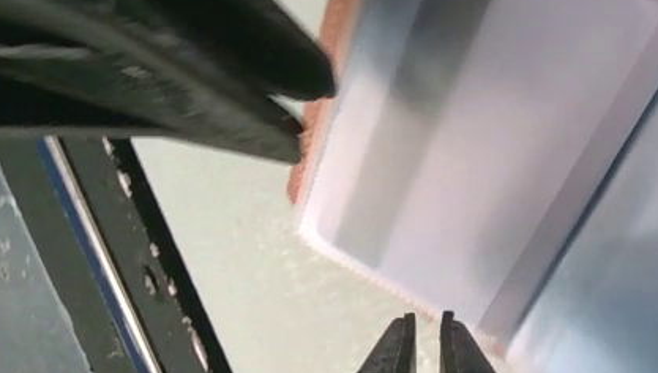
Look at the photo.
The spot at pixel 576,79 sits 13.2 cm from the camera.
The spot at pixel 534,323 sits 16.0 cm from the camera.
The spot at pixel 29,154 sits 35.9 cm from the camera.
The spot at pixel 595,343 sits 15.0 cm from the camera.
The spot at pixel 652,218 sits 13.5 cm from the camera.
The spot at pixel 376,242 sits 16.7 cm from the camera.
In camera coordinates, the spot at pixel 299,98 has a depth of 13.9 cm.
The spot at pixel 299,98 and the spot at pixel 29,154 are 26.0 cm apart.
